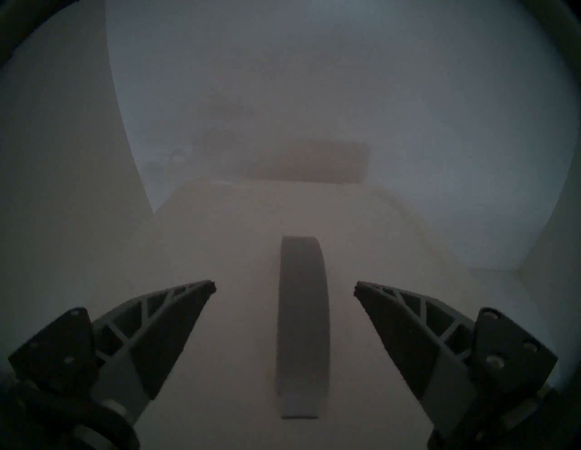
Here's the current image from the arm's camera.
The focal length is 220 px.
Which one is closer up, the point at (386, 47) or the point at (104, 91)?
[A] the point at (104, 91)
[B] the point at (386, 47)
[B]
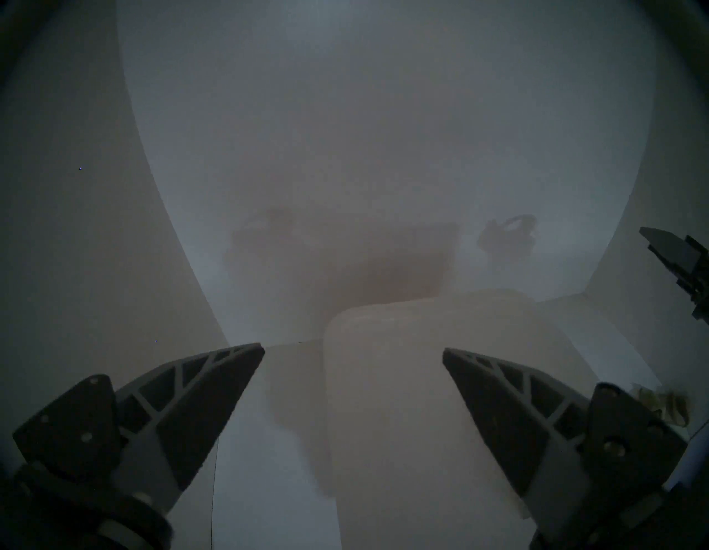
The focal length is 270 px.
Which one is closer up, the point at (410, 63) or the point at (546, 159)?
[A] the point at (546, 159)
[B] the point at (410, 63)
[B]
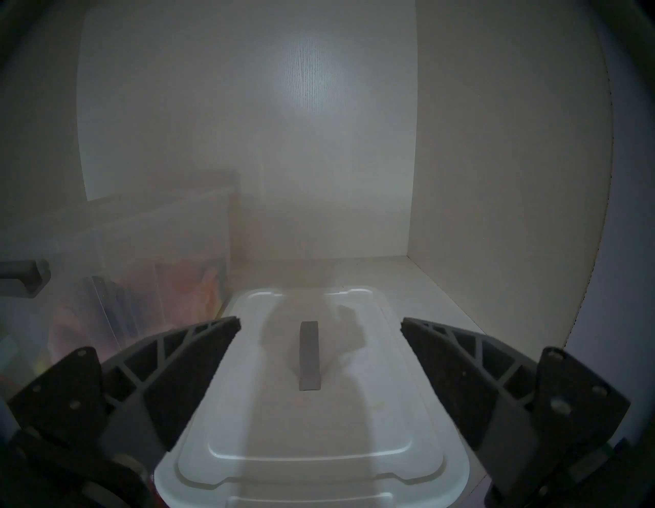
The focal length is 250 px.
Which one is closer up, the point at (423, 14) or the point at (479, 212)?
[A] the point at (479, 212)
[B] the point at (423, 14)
[A]
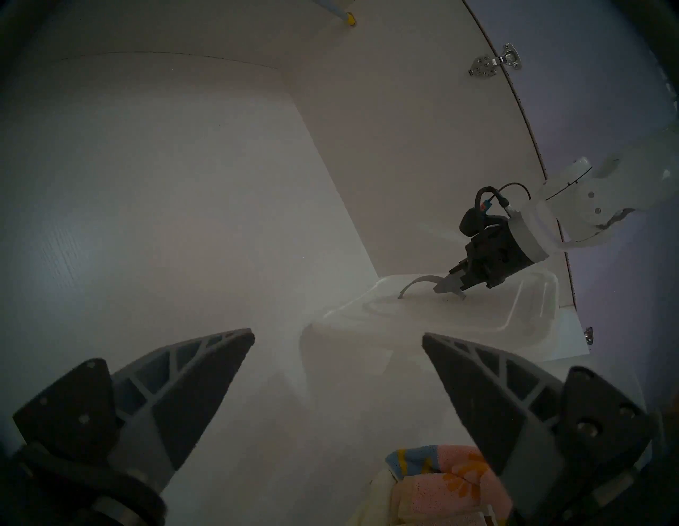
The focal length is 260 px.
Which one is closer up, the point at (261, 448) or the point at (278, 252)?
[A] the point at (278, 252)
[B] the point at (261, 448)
[B]
